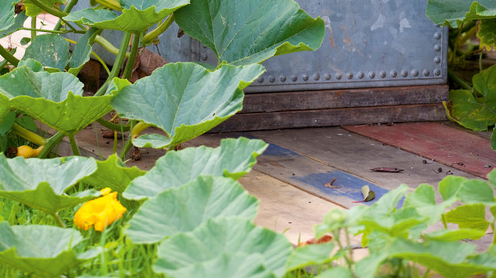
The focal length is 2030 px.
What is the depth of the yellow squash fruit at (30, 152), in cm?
415.0
